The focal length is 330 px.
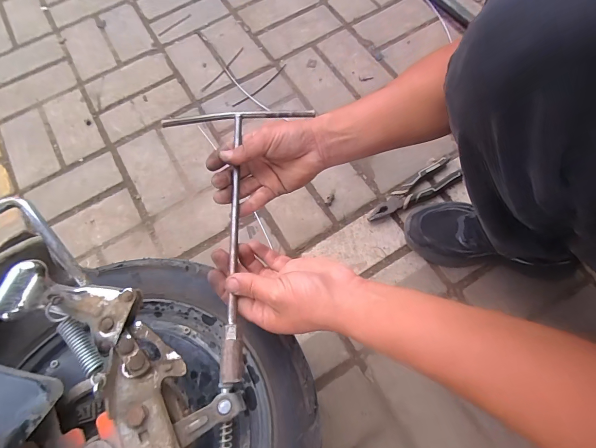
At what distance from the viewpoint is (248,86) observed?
714 millimetres

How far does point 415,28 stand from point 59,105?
821 mm

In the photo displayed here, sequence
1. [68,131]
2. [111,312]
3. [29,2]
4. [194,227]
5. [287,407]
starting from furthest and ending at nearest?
1. [29,2]
2. [68,131]
3. [194,227]
4. [287,407]
5. [111,312]

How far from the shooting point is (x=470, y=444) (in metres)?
0.453

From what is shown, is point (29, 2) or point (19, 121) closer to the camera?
point (19, 121)

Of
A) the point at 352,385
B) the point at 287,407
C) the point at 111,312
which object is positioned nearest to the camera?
the point at 111,312

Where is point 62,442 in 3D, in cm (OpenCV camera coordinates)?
(-18.0, 16.8, 25.0)

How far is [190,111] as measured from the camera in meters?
0.699

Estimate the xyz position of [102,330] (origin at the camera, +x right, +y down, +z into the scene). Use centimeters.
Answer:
(-16.4, 8.9, 27.3)

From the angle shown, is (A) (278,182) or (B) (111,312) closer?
(B) (111,312)

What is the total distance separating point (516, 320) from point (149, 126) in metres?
0.709

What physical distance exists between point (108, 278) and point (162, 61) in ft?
1.961

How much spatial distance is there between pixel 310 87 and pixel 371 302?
0.566m

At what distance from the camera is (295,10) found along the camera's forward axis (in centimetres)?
77.7

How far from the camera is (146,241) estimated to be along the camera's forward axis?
0.609 meters

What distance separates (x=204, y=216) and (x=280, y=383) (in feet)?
1.200

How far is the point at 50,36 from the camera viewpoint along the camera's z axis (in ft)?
2.587

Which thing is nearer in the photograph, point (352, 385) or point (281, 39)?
point (352, 385)

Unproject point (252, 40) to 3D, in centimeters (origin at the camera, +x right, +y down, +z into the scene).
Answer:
(-10.6, -42.3, 75.3)

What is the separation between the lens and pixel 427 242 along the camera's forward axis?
528 mm

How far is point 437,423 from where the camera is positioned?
47.1 cm

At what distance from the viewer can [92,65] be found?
75.5cm

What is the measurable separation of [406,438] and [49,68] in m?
1.026
